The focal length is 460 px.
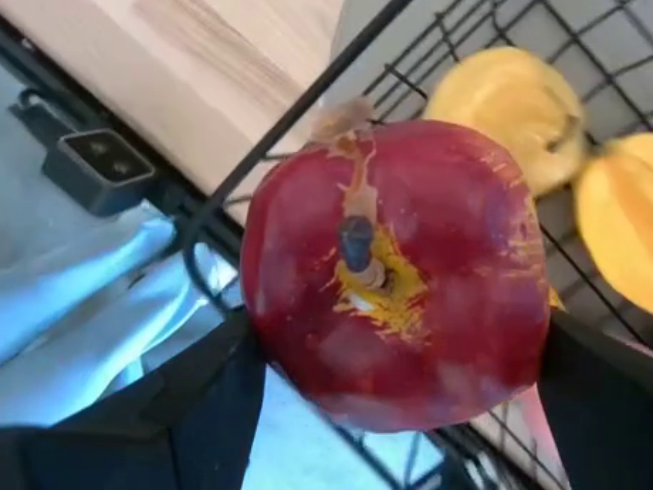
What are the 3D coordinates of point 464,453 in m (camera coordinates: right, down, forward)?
(0.101, 0.152, 0.326)

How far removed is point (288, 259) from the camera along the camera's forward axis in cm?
8.9

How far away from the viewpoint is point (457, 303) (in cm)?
8.1

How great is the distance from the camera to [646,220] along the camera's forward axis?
20.3cm

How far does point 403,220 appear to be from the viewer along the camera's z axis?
0.270ft

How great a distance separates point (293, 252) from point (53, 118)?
0.914ft

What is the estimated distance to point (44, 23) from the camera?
1.003 feet

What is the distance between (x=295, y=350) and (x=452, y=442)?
283 mm

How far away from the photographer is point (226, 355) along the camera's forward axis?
76 mm

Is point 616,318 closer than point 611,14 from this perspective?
No

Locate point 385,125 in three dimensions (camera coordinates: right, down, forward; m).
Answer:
(0.012, -0.024, 0.092)

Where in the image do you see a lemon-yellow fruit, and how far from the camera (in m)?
(518, 108), 0.199 m

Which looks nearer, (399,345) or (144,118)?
(399,345)

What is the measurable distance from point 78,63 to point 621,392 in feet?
1.15

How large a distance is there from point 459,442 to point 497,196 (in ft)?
0.97

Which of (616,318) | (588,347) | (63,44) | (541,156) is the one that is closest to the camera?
(588,347)

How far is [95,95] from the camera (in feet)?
1.03

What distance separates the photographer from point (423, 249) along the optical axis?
81 mm
